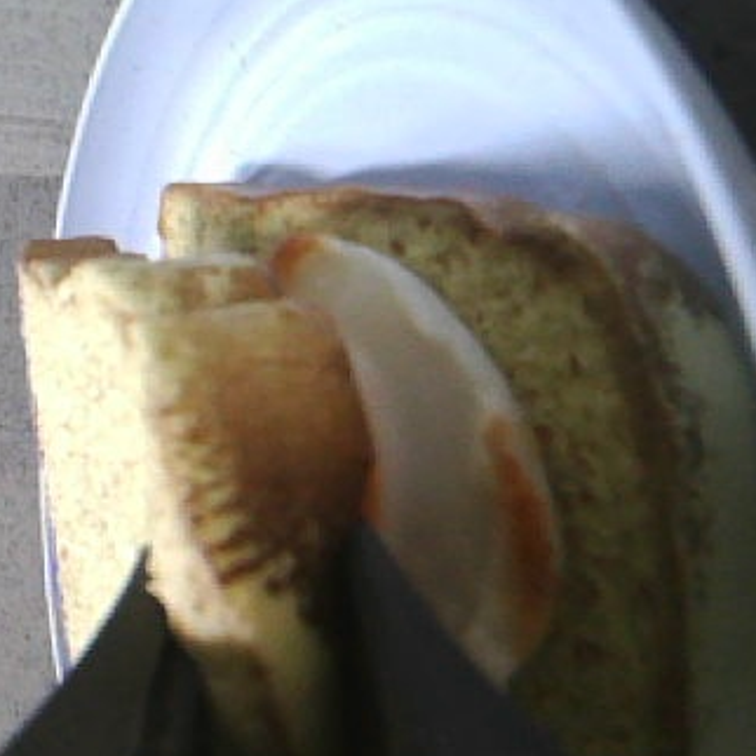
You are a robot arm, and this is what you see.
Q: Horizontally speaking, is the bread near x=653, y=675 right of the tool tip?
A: yes
